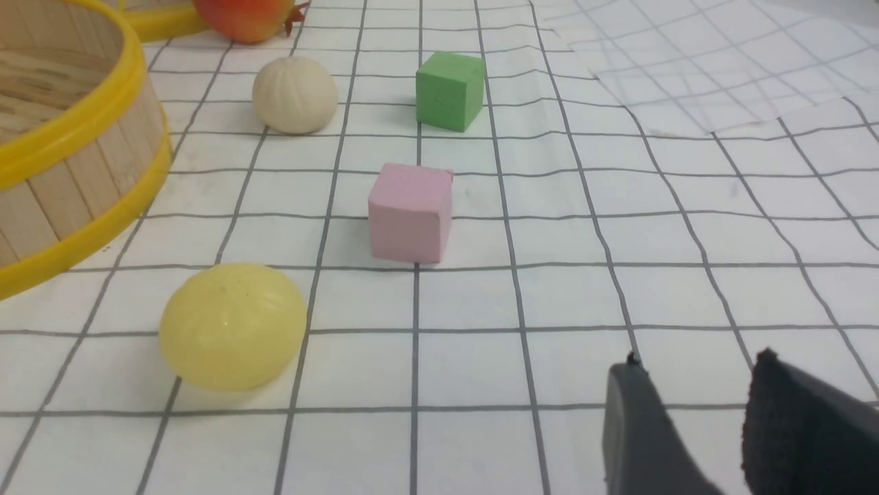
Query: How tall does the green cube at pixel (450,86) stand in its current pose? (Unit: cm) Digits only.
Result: 3.4
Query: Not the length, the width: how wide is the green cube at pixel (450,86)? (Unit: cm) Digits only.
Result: 4.5
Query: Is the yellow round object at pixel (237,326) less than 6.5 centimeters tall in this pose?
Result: yes
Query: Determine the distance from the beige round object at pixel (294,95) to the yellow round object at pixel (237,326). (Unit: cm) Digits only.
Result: 18.5
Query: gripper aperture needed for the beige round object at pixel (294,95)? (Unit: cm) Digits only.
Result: 5.1
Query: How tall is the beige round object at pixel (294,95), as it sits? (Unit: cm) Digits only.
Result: 3.8
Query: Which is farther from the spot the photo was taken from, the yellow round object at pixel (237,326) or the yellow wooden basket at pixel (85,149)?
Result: yellow wooden basket
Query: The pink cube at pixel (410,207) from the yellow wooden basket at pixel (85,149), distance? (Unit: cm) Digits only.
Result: 15.2
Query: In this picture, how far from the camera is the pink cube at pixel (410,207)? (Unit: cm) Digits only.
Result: 28.9
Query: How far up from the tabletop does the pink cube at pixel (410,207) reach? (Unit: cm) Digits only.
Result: 3.3
